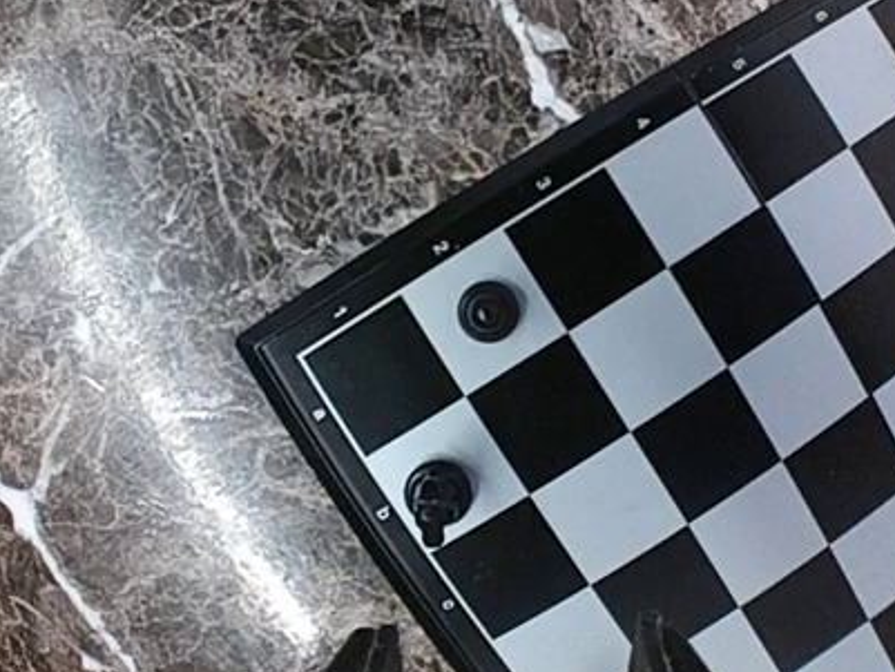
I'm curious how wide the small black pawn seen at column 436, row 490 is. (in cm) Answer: 1.6
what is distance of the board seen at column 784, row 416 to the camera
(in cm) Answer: 20.0
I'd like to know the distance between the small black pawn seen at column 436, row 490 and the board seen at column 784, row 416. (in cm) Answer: 9.6
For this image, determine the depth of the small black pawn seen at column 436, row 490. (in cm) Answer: 19.2
